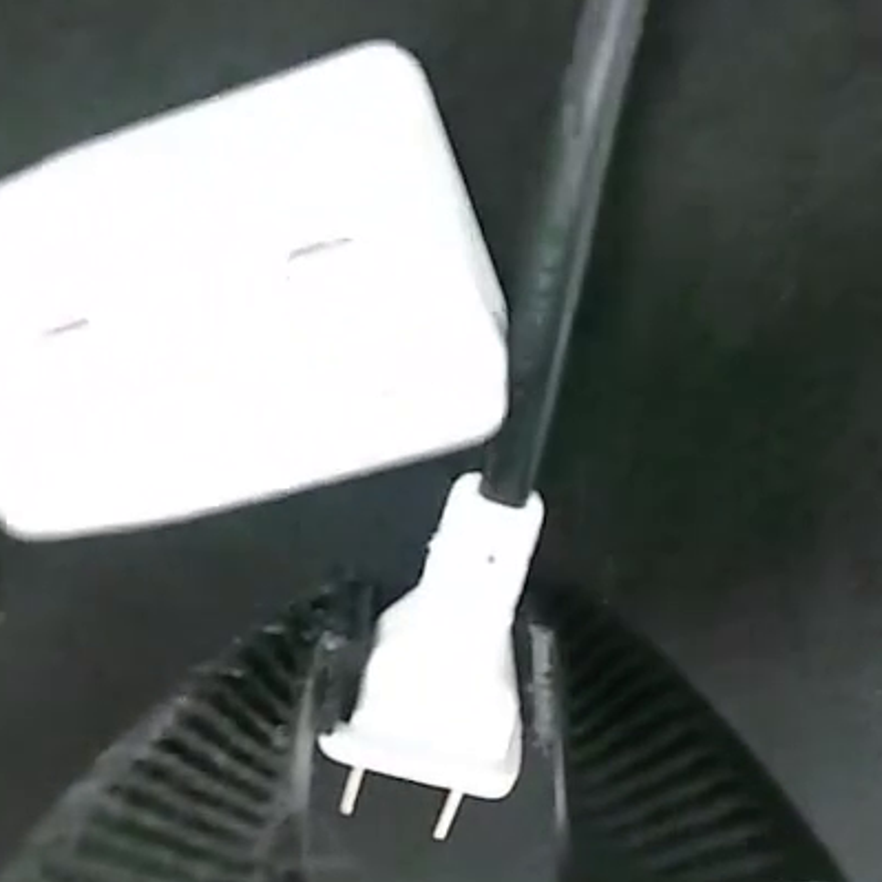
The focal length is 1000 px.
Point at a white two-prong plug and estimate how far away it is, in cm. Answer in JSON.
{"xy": [445, 675], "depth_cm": 11.4}
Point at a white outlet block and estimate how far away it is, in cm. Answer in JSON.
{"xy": [193, 312], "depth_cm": 9.1}
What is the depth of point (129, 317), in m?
0.092
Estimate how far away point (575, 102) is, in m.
0.086
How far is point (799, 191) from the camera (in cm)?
9.3
